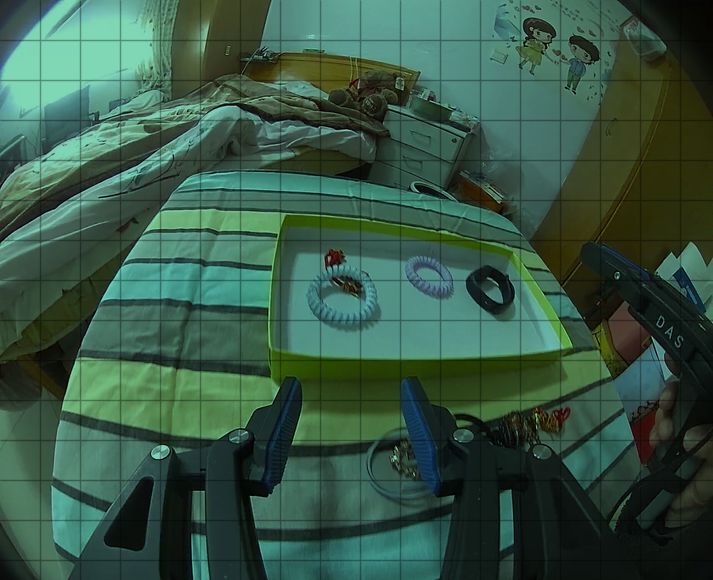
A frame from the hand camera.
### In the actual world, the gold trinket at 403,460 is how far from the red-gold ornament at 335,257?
171 millimetres

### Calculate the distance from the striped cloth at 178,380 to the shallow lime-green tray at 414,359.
150 millimetres

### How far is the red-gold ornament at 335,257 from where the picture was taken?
239 millimetres

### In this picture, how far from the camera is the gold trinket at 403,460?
149 millimetres

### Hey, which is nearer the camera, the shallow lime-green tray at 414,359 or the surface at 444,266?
The shallow lime-green tray at 414,359

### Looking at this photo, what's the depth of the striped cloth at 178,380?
146 millimetres

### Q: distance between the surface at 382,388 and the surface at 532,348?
180 millimetres

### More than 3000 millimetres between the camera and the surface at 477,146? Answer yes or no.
No

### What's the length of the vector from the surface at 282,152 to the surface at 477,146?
1160 millimetres

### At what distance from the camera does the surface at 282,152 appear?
775 millimetres

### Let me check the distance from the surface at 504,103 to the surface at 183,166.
1642 millimetres

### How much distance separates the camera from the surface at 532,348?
242 millimetres

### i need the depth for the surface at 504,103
1053 millimetres

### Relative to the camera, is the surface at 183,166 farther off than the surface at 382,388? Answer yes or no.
Yes

